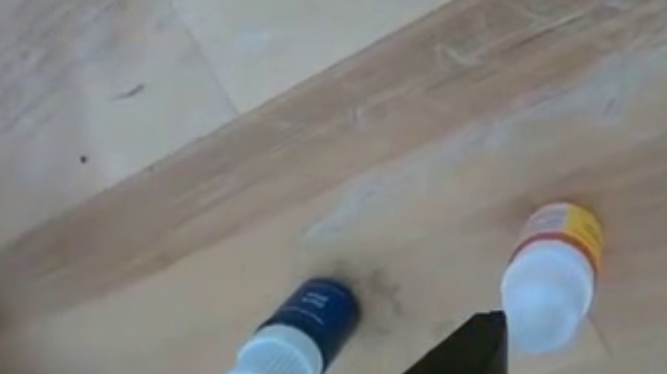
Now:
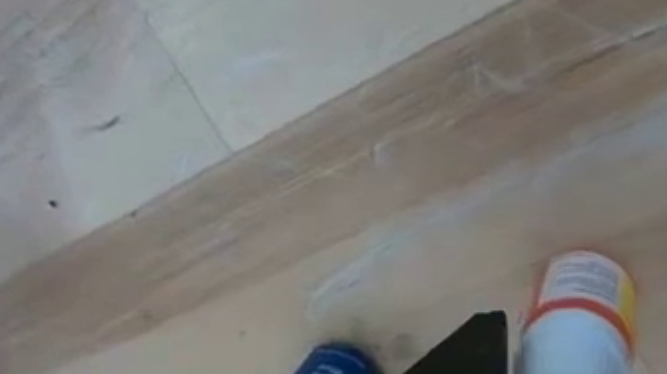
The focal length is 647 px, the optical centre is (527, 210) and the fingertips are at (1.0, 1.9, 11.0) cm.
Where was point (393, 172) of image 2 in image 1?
[373, 131]
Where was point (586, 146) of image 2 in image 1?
[530, 109]
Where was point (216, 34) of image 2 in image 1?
[227, 17]
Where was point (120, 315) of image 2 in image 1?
[139, 255]
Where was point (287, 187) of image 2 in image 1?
[285, 144]
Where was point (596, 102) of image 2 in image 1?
[536, 74]
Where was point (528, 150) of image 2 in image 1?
[483, 112]
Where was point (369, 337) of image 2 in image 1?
[350, 273]
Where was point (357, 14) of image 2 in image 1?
[343, 2]
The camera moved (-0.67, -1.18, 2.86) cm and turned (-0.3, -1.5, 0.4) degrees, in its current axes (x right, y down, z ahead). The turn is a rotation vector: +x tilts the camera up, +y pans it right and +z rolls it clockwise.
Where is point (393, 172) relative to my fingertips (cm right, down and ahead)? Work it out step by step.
Same point in image 1: (373, 131)
Lens distortion: small
Without the rotation = (373, 131) rotated by (0.3, 1.5, -0.4) degrees = (390, 129)
Disparity in y = 129 - 172 = -43 px
Pixels from centre = 129 - 210 = -81 px
Depth = (focal length · move down - pixels from centre · move ahead) / disparity = (647 · (-1.18) - (-81) · 2.86) / (-43) = (-763.46 - (-231.66)) / (-43) = -531.8 / (-43) = 12.4 cm
Right of the camera = (x - centre x) · depth / focal length = (393 - 527) · 12.4 / 647 = -2.6 cm
Down from the camera = (y - centre y) · depth / focal length = (172 - 210) · 12.4 / 647 = -0.7 cm
Offset = (right, down, depth) - fingertips = (-2.6, -0.7, 12.4) - (1.0, 1.9, 11.0) = (-3.6, -2.6, 1.4) cm
Between the fingers? no
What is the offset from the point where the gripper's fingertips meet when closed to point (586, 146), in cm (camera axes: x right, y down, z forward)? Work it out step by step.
Same point in image 1: (530, 109)
Lens distortion: small
Without the rotation = (530, 109) rotated by (0.3, 1.5, -0.4) degrees = (546, 105)
Disparity in y = 105 - 146 = -41 px
Pixels from centre = 105 - 210 = -105 px
Depth = (focal length · move down - pixels from centre · move ahead) / disparity = (647 · (-1.18) - (-105) · 2.86) / (-41) = (-763.46 - (-300.3)) / (-41) = -463.16 / (-41) = 11.3 cm
Right of the camera = (x - centre x) · depth / focal length = (586 - 527) · 11.3 / 647 = 1.0 cm
Down from the camera = (y - centre y) · depth / focal length = (146 - 210) · 11.3 / 647 = -1.1 cm
Offset = (right, down, depth) - fingertips = (1.0, -1.1, 11.3) - (1.0, 1.9, 11.0) = (0.0, -3.0, 0.3) cm
Between the fingers? no
